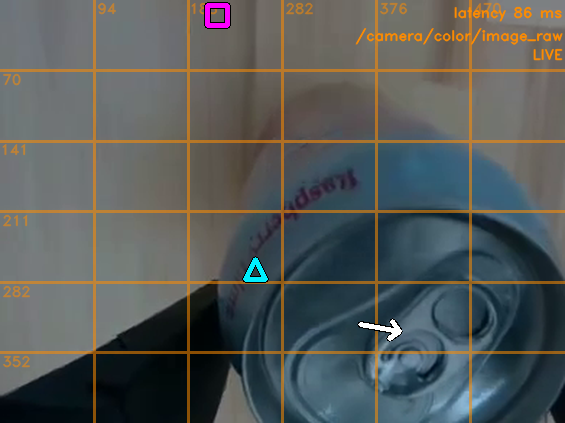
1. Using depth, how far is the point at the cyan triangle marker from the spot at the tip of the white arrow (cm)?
2.6 cm
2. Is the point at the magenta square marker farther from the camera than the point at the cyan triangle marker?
Yes
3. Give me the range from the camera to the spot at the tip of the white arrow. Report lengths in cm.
7.7 cm
